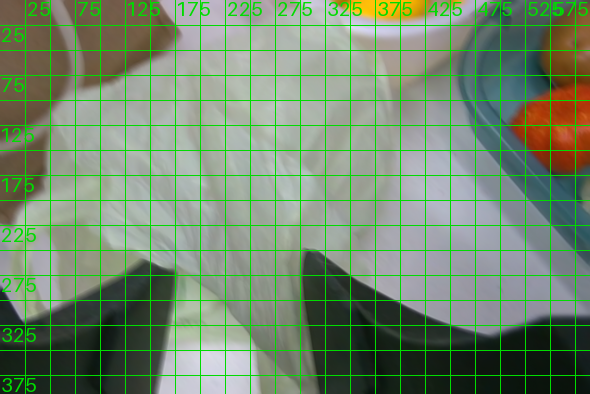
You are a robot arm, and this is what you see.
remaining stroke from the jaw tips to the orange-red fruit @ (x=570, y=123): 171 millimetres
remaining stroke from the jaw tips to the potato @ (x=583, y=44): 245 millimetres
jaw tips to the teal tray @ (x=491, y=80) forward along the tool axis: 268 millimetres
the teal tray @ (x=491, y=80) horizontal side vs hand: right
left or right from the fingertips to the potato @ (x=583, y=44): right
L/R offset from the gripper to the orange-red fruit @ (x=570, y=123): right 270 millimetres
